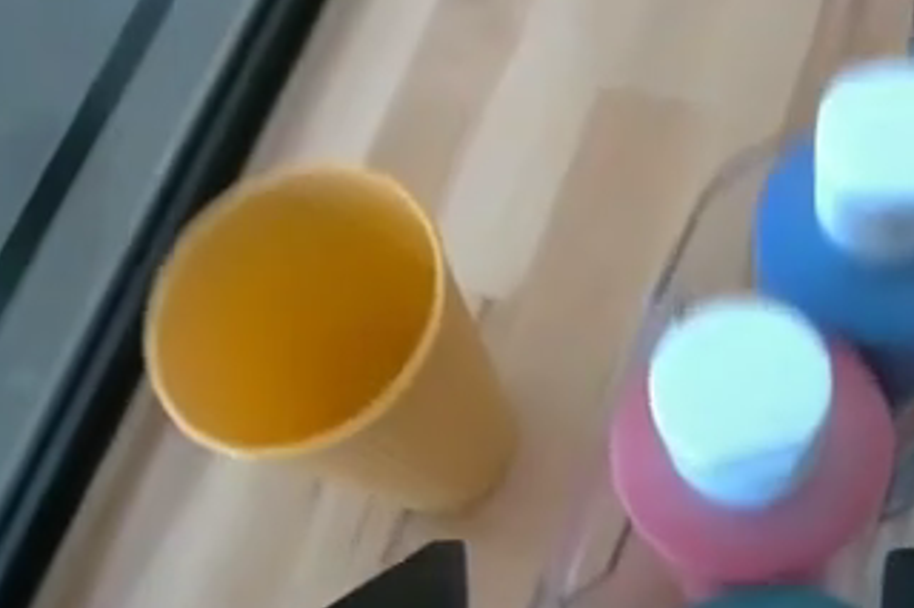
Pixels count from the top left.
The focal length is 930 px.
Q: in this photo, which way does the blue bottle at (901,226) have to slide to end up at the pink bottle at (749,458): right or left?
A: left
Q: With the pink bottle at (749,458) as the reference, is the blue bottle at (901,226) down or up on screen?
A: up
